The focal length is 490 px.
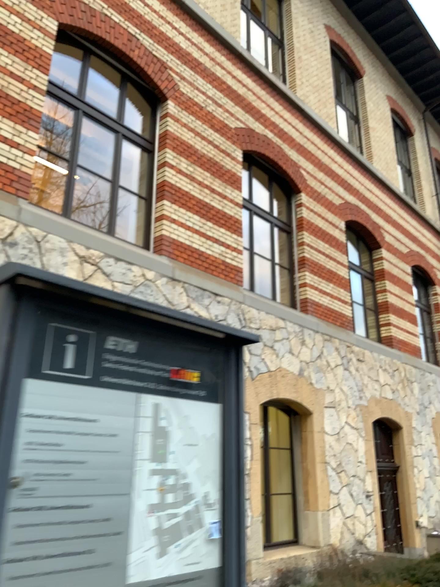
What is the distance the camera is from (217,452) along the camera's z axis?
194 cm

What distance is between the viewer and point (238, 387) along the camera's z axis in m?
2.07

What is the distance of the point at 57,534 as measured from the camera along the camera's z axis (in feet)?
4.57

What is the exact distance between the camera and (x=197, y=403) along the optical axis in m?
1.93

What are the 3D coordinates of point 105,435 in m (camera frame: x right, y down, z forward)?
(-0.37, 0.48, 1.59)

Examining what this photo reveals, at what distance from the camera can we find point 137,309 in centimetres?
174

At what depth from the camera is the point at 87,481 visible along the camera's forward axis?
1.50 metres

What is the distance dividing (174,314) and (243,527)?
863mm

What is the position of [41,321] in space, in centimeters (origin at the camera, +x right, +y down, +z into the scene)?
(-54, 10, 150)

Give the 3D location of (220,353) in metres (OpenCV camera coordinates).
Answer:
(0.00, 0.28, 2.08)

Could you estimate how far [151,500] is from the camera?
1658mm

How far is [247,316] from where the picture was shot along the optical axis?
224 centimetres

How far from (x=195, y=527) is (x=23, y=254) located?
3489 mm

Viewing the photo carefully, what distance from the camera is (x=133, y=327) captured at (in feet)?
5.85

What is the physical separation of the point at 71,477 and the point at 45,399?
245mm
